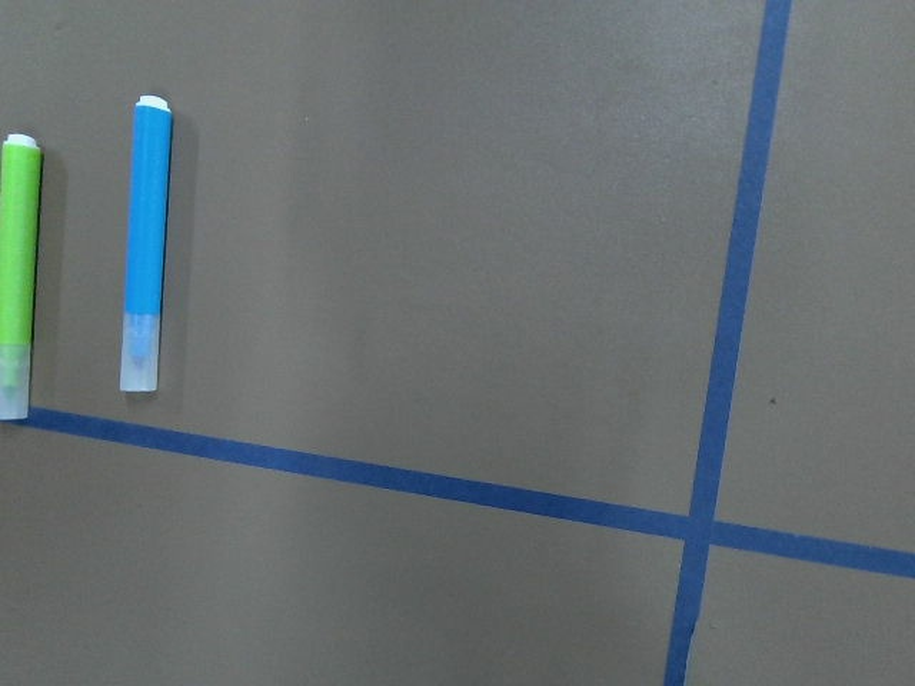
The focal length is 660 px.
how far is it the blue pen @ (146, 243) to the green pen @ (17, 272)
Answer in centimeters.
6.5 centimeters

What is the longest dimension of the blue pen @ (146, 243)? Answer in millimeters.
135 millimeters

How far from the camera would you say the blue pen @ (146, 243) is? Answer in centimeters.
29.7 centimeters

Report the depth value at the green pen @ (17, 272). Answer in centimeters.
30.5 centimeters

